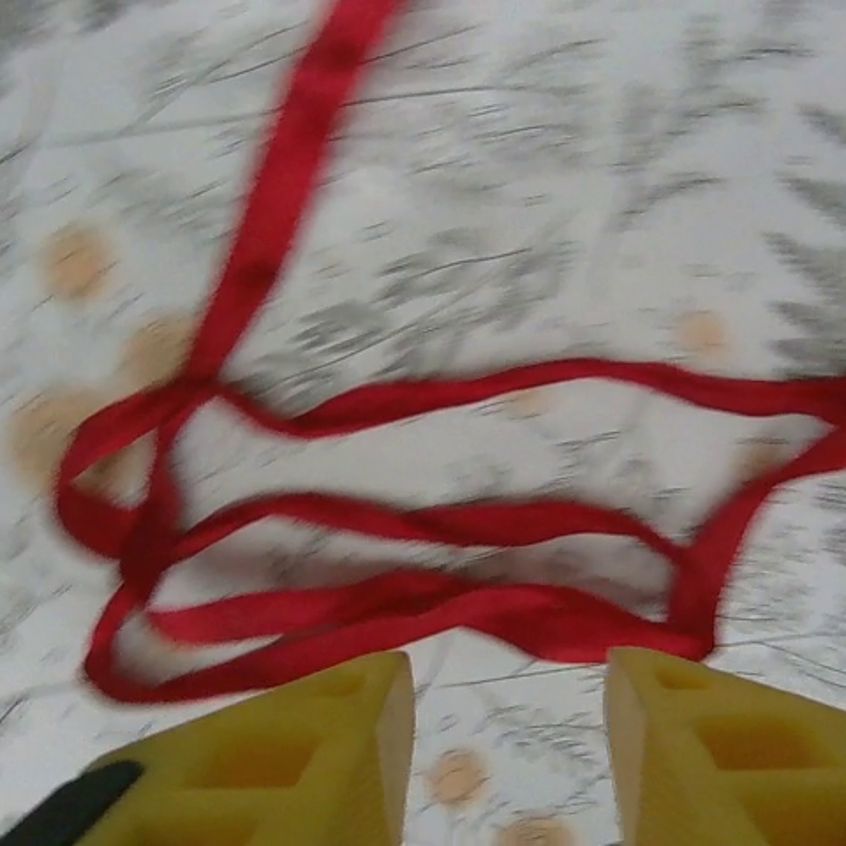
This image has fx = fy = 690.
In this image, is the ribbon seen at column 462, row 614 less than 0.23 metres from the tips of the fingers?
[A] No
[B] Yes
B
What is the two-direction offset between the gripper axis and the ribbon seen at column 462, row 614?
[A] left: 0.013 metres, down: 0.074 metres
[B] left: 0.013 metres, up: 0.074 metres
A
